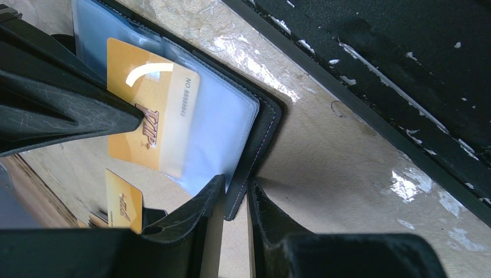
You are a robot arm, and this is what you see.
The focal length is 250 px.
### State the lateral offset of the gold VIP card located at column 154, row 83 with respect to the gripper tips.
left by 45 mm

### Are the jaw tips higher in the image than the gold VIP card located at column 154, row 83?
no

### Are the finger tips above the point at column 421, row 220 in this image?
yes

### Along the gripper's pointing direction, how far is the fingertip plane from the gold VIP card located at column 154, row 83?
~36 mm

